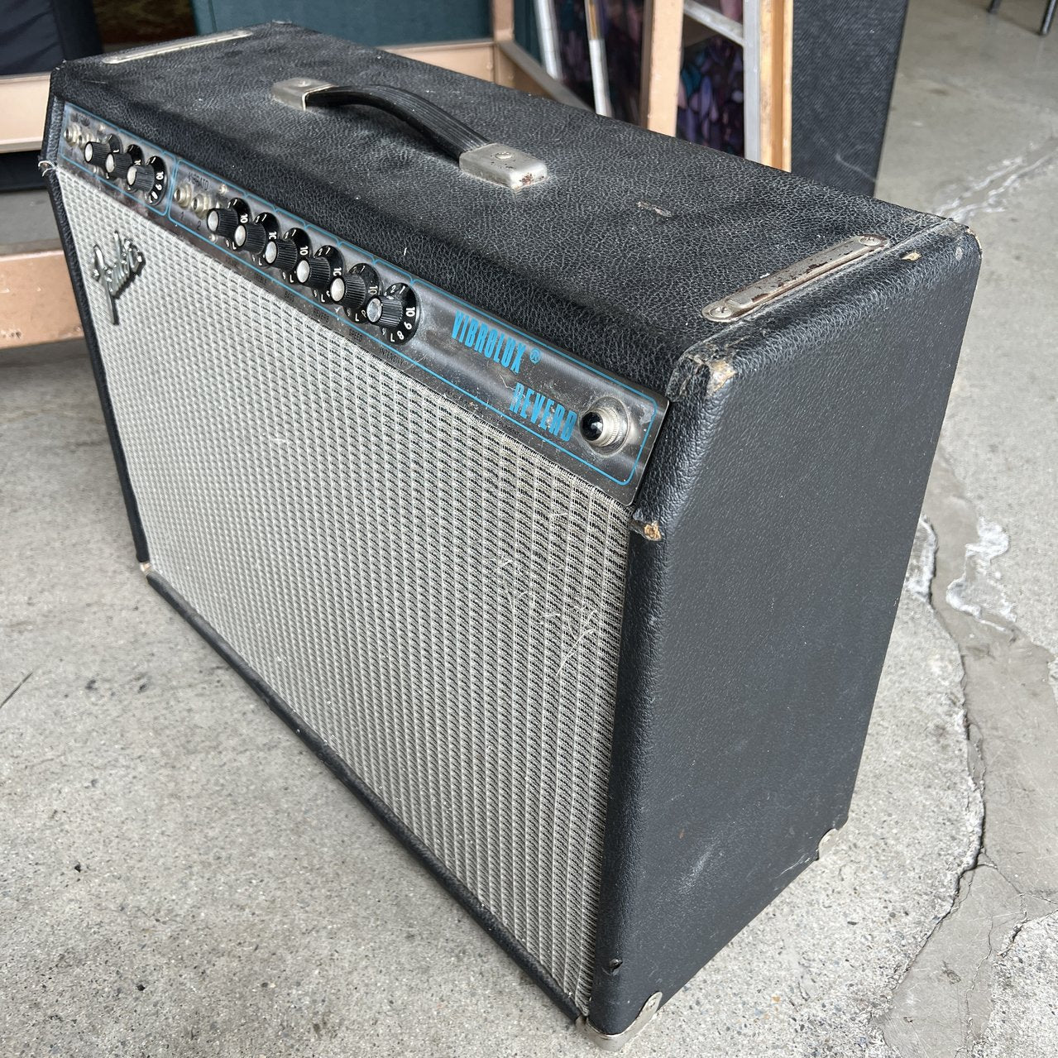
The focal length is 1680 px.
measured distance the amp control panel near (384, 308) to the amp side panel near (767, 602) (metres)	0.285
longest side of the amp side panel near (767, 602) (metres)	0.509
the amp control panel near (384, 308) depth from viewpoint (metres)	1.000
